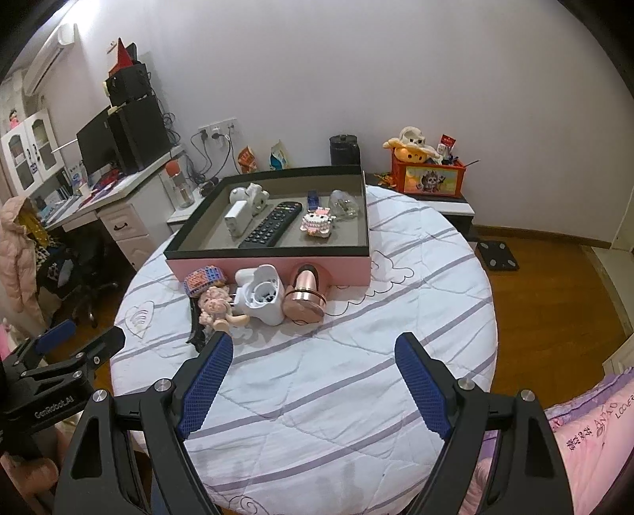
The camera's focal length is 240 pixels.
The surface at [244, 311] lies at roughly 0.254 m from the camera.
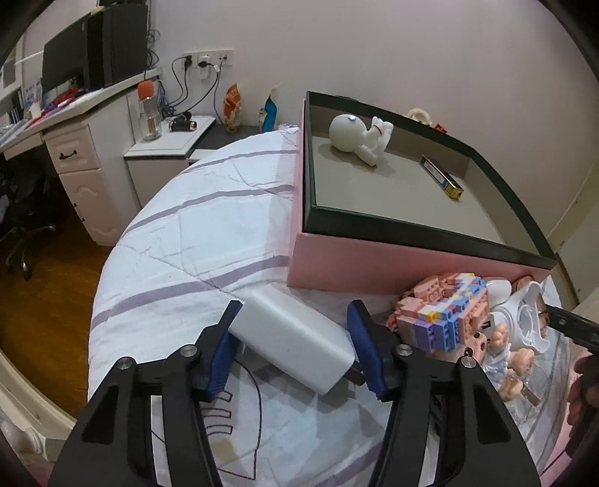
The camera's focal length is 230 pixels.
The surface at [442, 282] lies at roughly 0.104 m from the camera.
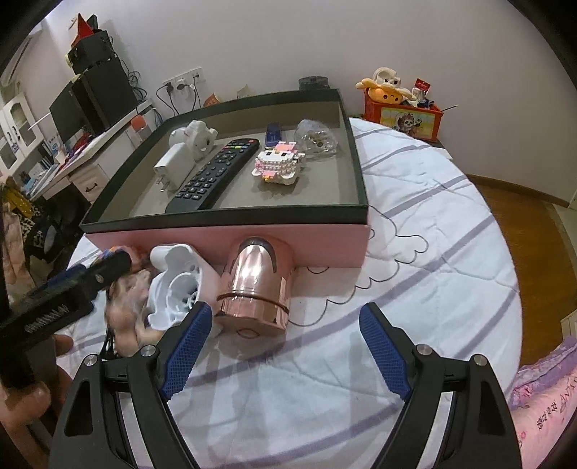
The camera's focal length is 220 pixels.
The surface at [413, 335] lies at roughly 0.118 m from the camera.
